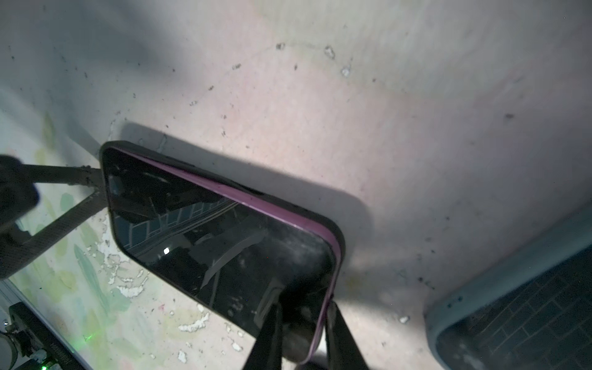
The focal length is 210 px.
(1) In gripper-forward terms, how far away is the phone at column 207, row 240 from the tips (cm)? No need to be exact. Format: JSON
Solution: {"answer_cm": 2}
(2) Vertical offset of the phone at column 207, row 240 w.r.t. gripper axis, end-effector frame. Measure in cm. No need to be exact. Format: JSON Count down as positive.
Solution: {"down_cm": -2}
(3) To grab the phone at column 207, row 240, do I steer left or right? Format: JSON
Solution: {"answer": "left"}
